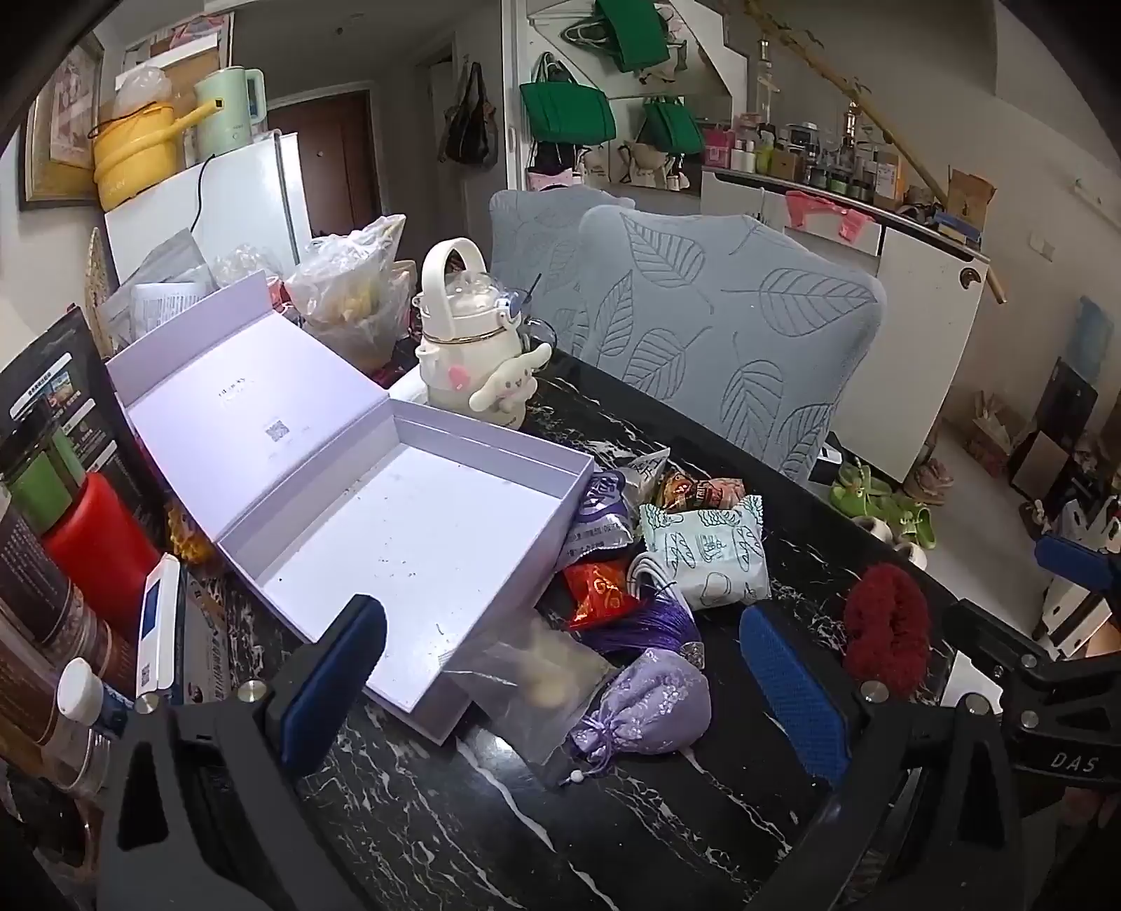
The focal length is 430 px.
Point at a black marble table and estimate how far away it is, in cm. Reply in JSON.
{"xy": [435, 827], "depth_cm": 17.2}
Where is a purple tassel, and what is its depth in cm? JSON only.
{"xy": [645, 624], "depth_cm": 23.4}
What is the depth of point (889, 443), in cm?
128.6
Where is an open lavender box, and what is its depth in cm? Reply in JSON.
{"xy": [393, 533], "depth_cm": 33.4}
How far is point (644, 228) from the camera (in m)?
0.53
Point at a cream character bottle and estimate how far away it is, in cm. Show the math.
Location: (477, 344)
Opposite edges: (456, 413), (495, 281)
Size in the image = √((495 - 456)² + (413 - 281)²) = 138 px
Actual size ≈ 12.1 cm
Depth = focal length × actual size / size in the image = 430 × 12.1 / 138 = 37.7 cm
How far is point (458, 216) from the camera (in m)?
2.36
